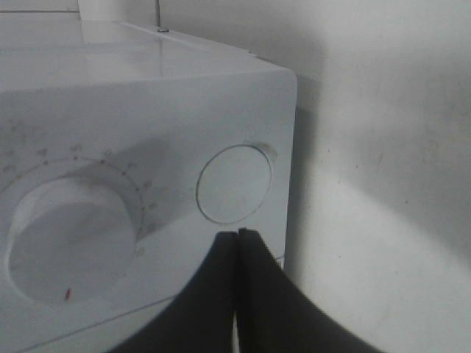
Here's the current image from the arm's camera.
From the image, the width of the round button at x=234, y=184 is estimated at 3.6 centimetres.
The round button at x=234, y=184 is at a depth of 15.2 centimetres.
